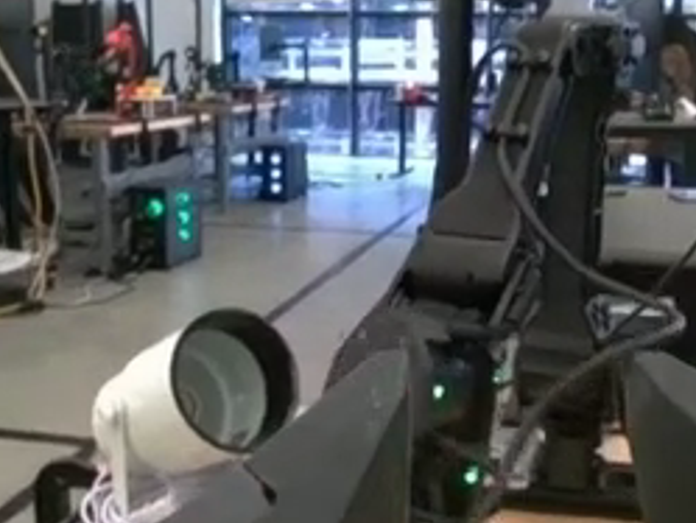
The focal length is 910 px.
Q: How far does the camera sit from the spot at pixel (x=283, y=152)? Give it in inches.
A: 231.7 in from the camera.
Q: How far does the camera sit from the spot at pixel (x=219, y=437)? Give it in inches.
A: 29.0 in from the camera.
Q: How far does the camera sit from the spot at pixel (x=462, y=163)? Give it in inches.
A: 49.1 in from the camera.
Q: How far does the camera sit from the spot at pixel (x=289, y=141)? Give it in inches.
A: 228.0 in from the camera.
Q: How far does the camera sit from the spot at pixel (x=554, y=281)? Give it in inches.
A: 28.7 in from the camera.
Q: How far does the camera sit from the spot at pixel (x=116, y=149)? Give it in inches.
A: 206.6 in from the camera.
